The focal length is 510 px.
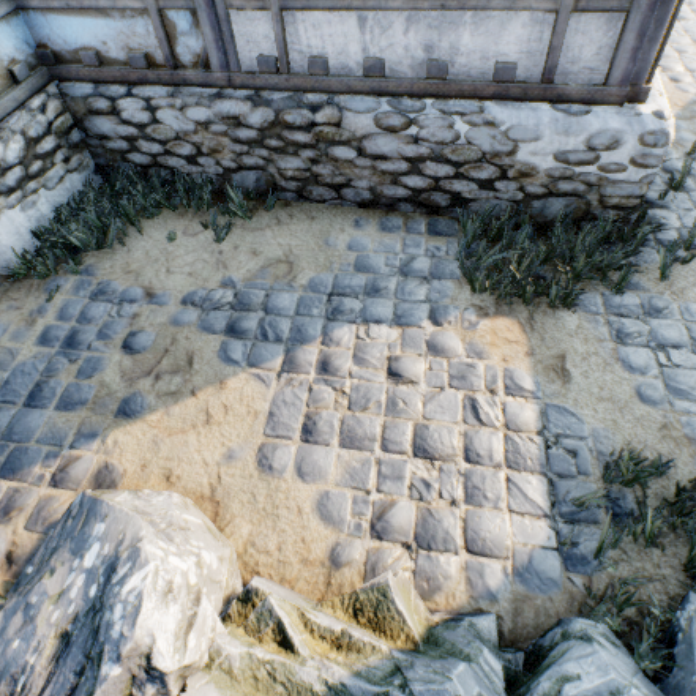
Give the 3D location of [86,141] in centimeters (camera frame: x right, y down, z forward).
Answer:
(-256, -203, 463)

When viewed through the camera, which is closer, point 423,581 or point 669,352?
point 423,581

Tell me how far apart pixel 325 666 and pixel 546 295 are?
9.24 ft

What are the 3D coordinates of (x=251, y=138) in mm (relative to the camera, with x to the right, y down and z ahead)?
(-842, -1839, 4192)

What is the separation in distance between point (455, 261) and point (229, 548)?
266 centimetres

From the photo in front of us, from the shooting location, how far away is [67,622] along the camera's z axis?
230 cm

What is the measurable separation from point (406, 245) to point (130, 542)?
2952mm

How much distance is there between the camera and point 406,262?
13.5 ft

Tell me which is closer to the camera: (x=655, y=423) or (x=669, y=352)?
(x=655, y=423)

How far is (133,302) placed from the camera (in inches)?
158

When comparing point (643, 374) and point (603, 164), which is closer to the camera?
point (643, 374)

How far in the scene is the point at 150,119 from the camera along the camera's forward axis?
4.26m

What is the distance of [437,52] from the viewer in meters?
3.50

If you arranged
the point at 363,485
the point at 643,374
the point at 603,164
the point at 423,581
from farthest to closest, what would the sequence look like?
the point at 603,164, the point at 643,374, the point at 363,485, the point at 423,581

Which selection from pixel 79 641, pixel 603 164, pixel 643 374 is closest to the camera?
pixel 79 641

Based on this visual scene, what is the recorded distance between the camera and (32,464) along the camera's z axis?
323 centimetres

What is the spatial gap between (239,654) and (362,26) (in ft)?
12.6

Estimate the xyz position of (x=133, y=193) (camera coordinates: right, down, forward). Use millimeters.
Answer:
(-2097, -1522, 4696)

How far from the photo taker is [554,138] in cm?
363

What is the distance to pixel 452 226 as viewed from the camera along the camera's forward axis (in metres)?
4.34

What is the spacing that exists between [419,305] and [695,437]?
6.11ft

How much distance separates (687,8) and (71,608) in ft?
30.6

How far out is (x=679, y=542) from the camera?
2.82m
